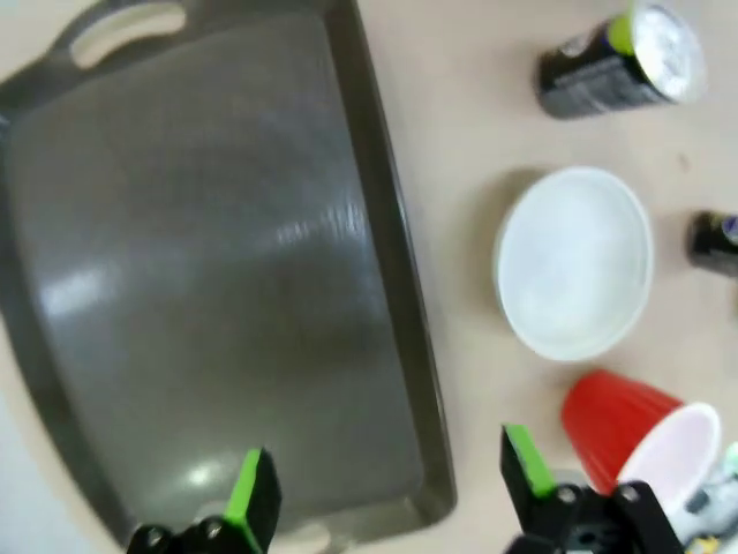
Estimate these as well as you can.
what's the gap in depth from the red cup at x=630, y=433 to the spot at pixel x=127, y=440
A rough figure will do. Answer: about 5 centimetres
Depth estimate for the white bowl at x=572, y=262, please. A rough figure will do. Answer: about 27 centimetres
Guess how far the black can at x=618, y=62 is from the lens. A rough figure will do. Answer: about 15 centimetres
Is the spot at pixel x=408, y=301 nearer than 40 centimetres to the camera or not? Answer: yes
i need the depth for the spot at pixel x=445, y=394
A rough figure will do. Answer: about 28 centimetres
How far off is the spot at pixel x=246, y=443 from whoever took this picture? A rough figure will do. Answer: about 27 centimetres
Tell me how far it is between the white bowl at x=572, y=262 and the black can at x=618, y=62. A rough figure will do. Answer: about 15 centimetres
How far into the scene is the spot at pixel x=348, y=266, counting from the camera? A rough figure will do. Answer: about 25 centimetres
